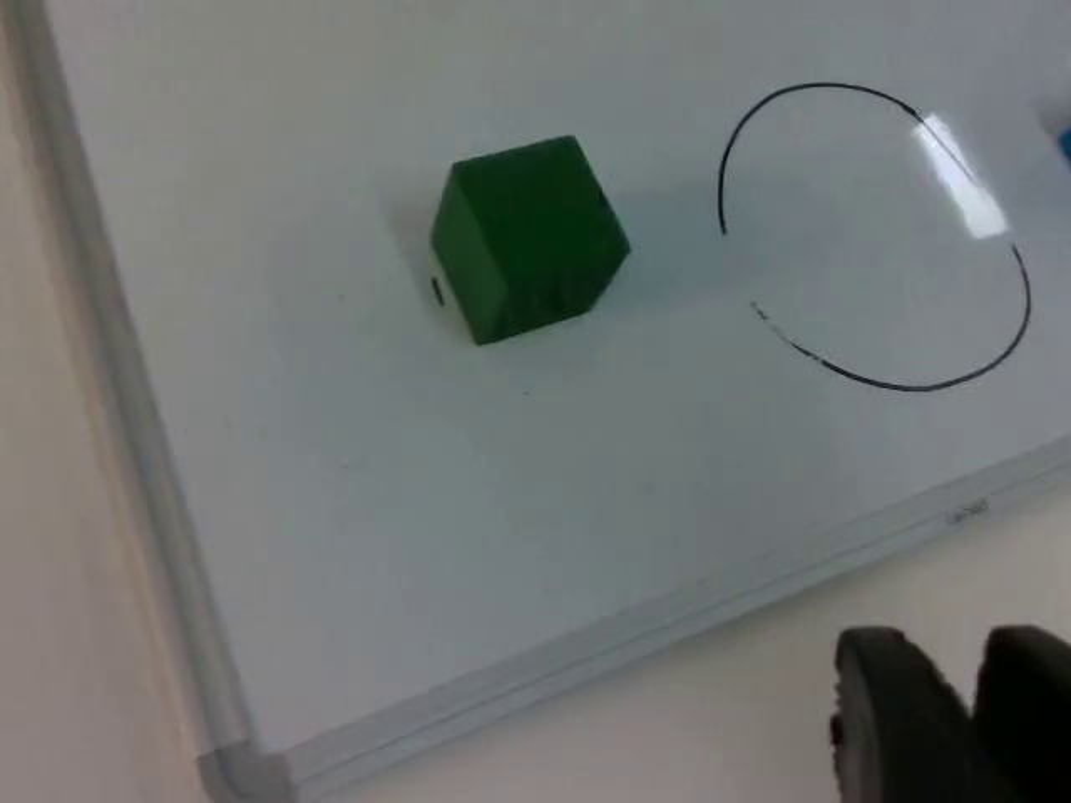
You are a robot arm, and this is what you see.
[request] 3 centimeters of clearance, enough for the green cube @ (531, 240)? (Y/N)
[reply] N.
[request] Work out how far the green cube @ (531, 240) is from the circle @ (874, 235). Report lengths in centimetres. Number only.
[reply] 18.6
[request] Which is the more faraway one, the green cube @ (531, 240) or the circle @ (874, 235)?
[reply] circle
